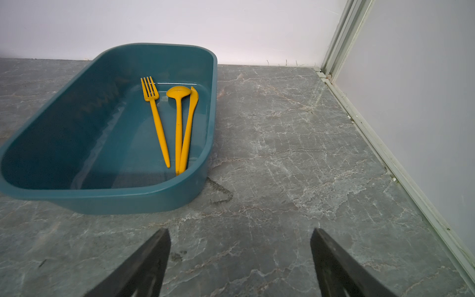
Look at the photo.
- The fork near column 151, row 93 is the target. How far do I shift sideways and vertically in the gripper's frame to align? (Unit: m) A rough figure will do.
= left: 0.15, up: 0.03
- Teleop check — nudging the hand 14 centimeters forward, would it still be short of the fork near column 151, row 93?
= Yep
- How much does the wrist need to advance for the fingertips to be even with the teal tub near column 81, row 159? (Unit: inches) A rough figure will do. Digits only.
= 4
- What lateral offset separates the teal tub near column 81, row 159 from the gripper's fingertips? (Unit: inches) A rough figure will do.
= left: 7
